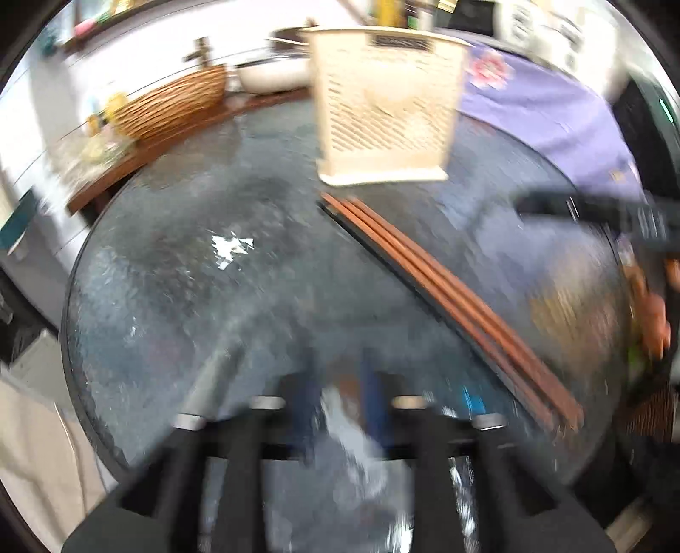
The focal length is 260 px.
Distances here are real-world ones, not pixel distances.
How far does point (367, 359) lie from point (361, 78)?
0.21 m

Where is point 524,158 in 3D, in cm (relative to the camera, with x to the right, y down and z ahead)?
(31.7, -21.8, 32.4)

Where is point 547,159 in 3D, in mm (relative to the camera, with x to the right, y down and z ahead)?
(400, -243, 336)

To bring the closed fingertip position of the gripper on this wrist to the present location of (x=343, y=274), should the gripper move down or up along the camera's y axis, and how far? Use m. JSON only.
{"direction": "up", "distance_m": 0.043}

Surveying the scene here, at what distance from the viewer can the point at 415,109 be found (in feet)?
0.63

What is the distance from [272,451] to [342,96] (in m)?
0.24

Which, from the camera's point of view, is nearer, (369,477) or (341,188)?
(369,477)

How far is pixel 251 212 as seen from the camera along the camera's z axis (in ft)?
0.76

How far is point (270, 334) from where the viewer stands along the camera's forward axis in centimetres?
15.5

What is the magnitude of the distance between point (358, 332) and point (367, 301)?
23 mm

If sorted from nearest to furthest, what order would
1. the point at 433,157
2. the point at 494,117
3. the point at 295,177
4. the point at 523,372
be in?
the point at 523,372, the point at 433,157, the point at 295,177, the point at 494,117

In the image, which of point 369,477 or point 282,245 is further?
point 282,245

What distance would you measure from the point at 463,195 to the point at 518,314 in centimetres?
14.3

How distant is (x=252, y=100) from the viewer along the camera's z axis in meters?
0.58

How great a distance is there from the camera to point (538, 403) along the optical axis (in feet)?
0.36

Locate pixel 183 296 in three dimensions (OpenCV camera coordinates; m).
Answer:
(-0.120, 0.008, 0.175)

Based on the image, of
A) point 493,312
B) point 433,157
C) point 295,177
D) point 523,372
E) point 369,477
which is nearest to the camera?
point 369,477

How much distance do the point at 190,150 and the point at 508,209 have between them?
0.51 m

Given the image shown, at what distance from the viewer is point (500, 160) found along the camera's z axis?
0.998 feet

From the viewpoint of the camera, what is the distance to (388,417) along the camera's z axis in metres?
0.08

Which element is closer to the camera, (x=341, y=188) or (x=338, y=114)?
(x=338, y=114)

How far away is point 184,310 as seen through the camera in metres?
0.17

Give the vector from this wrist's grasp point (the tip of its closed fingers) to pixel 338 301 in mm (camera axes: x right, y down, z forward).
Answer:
(-1, -25, 37)

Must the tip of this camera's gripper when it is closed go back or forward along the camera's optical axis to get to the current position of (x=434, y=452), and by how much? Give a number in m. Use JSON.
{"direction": "back", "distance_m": 0.074}

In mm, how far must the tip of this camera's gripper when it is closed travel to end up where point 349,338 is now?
22

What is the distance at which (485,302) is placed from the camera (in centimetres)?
16.0

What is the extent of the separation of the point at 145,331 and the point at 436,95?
0.32 m
